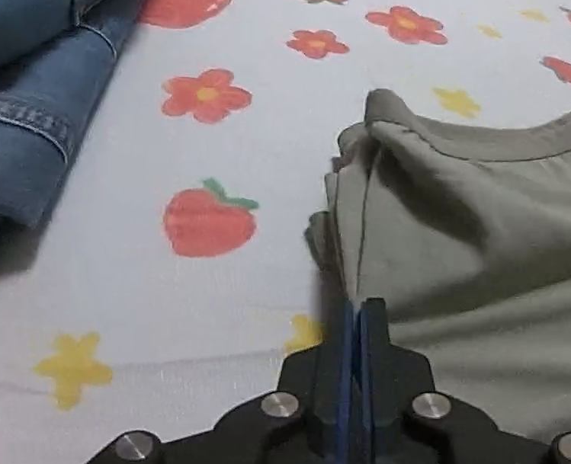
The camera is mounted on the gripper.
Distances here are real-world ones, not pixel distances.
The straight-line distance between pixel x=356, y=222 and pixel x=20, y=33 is 15 centimeters.
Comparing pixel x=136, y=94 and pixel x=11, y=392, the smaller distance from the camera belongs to pixel x=11, y=392.
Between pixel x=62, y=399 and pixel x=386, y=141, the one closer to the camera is pixel x=62, y=399.
